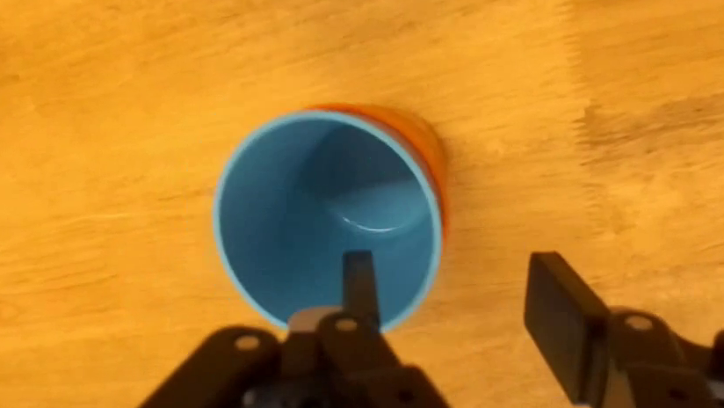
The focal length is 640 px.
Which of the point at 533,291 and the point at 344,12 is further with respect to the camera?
the point at 344,12

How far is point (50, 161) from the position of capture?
359 millimetres

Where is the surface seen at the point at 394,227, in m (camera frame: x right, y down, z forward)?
(0.015, 0.011, 0.301)

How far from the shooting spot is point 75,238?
0.369 m

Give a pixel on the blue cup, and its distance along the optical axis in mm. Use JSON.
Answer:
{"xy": [289, 203], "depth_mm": 281}

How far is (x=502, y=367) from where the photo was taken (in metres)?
0.322

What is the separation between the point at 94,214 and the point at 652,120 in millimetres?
289

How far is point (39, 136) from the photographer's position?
0.356 meters

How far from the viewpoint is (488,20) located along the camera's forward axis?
0.281 m

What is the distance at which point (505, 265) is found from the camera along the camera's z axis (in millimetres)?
308

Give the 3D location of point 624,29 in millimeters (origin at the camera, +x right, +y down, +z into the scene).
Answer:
(107, -71, 269)

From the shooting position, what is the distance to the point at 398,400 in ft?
0.307

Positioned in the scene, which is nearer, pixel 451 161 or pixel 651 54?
pixel 651 54

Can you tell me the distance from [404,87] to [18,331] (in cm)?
29.1

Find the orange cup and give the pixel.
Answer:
(428, 141)

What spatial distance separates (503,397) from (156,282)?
200 millimetres

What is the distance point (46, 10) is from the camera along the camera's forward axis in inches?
13.14

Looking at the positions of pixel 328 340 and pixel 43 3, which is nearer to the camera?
pixel 328 340

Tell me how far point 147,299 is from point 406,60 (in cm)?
20.1
